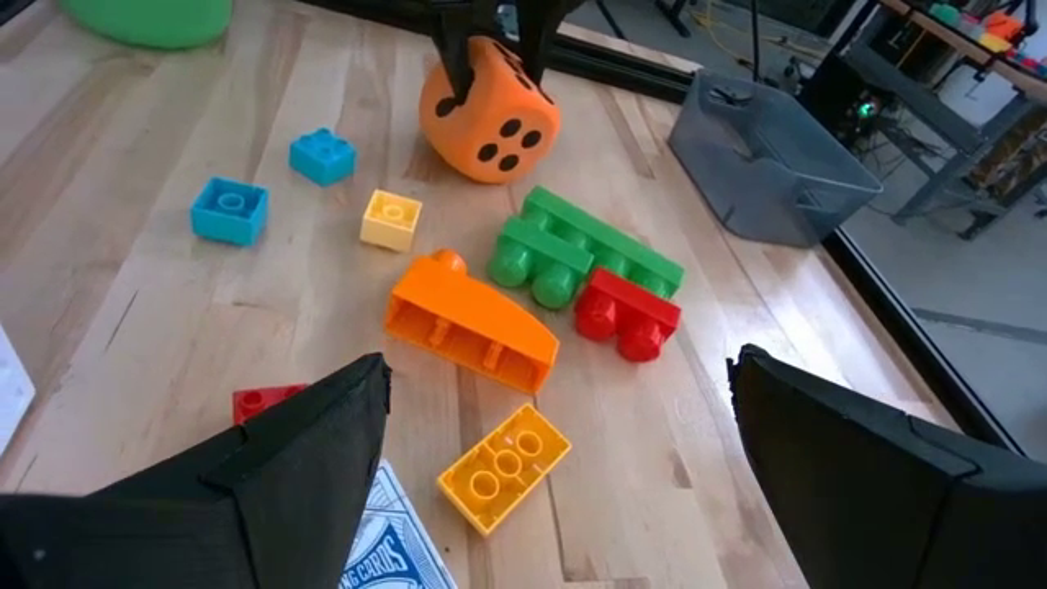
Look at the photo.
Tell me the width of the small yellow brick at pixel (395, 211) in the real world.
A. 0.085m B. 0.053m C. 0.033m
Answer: C. 0.033m
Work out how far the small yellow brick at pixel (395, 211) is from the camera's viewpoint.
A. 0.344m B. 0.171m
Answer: A. 0.344m
